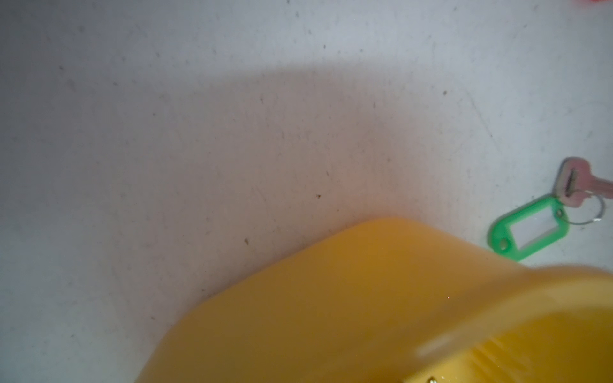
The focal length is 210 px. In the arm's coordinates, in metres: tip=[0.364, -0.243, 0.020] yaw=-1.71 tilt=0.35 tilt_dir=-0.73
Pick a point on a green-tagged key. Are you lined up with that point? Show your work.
Green-tagged key: pixel (535, 225)
Spot straight below the gripper: (304, 298)
Error right in the image: about 0.130 m
Error up in the image: about 0.026 m
Image right, in the arm's axes = (cos(yaw), sin(yaw)) = (cos(-1.71), sin(-1.71)) = (-0.139, -0.990)
Image up, in the arm's axes = (-sin(yaw), cos(yaw)) = (0.990, -0.139)
Move = error right * image right + error up * image up = 0.130 * (-0.139, -0.990) + 0.026 * (0.990, -0.139) = (0.008, -0.132) m
Goal = tip + move = (0.364, -0.243) + (0.008, -0.132) = (0.372, -0.375) m
Distance to move = sqrt(0.008^2 + (-0.132)^2) = 0.132 m
Lined up (within 0.02 m)? 0.132 >= 0.02, so no
